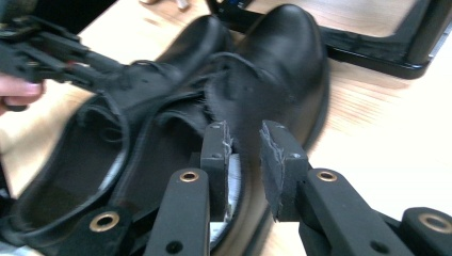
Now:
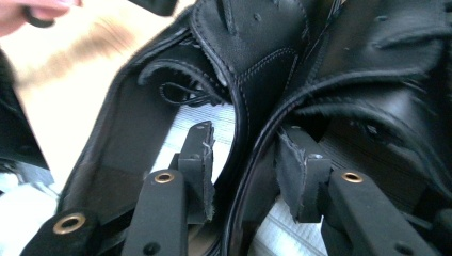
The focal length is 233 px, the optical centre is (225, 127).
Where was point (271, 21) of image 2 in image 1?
[168, 81]
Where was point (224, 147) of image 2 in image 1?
hidden
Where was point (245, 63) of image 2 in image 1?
[145, 105]
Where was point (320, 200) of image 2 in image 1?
on the gripper
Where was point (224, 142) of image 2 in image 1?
hidden
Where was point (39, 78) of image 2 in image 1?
[22, 145]
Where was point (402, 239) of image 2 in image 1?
on the gripper
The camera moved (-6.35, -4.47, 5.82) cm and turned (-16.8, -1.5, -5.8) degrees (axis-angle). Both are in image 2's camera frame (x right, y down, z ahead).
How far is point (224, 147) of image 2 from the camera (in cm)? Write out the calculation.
Same point in image 1: hidden, so can't triangulate
Estimated depth ≈ 18.6 cm
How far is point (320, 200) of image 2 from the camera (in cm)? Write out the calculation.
Same point in image 1: it moves with the camera, so can't triangulate
Estimated depth ≈ 7.6 cm
